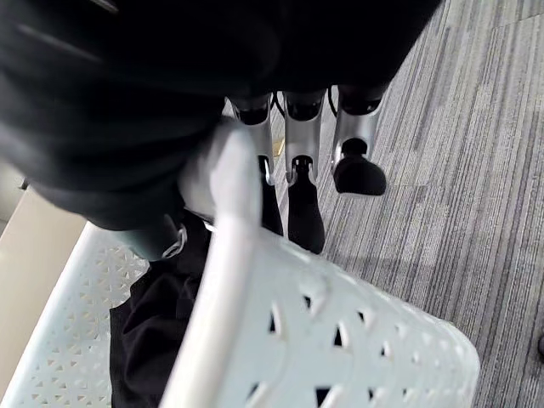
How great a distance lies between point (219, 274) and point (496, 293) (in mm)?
523

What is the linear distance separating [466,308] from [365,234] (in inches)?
8.97

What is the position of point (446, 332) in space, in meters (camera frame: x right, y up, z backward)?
(0.088, -0.054, -0.126)

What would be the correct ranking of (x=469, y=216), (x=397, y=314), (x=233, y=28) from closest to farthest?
1. (x=233, y=28)
2. (x=397, y=314)
3. (x=469, y=216)

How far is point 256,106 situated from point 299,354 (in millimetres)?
102

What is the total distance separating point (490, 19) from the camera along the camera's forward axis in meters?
0.58

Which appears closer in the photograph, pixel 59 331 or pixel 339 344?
pixel 339 344

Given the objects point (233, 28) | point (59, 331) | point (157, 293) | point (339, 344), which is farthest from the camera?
point (59, 331)

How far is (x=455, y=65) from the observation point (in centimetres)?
60.4

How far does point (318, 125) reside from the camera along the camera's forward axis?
13.2cm

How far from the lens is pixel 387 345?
9.1 centimetres

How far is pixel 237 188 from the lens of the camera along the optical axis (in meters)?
0.07

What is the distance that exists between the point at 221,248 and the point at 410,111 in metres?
0.73

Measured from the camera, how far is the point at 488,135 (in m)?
0.50

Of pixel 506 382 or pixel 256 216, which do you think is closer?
pixel 256 216

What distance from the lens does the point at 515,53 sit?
51.5 cm

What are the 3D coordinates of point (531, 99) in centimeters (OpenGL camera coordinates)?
(48.5, 20.8, -46.9)

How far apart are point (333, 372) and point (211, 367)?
38mm

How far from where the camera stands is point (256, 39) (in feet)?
0.18

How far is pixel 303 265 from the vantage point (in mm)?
77

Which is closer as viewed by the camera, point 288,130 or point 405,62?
point 288,130

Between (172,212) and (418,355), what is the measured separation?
0.11m

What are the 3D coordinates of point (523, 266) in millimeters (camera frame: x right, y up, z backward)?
(398, -75, -402)
